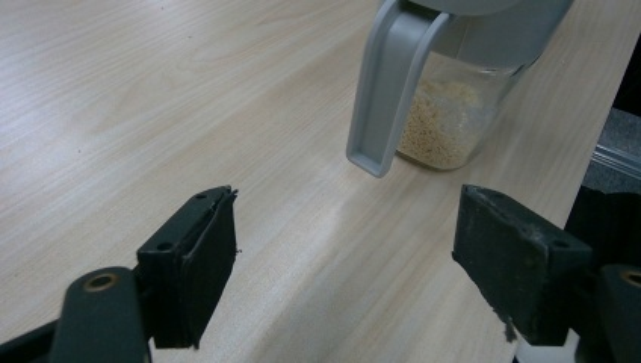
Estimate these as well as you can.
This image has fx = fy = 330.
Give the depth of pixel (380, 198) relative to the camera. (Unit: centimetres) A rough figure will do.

18 centimetres

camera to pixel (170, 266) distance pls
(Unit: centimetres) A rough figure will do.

6 centimetres

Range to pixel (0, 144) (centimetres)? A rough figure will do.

19 centimetres

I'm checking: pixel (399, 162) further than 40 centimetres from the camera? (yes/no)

No

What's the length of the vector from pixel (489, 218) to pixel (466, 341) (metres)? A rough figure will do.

0.08 metres

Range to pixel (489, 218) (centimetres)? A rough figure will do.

9 centimetres

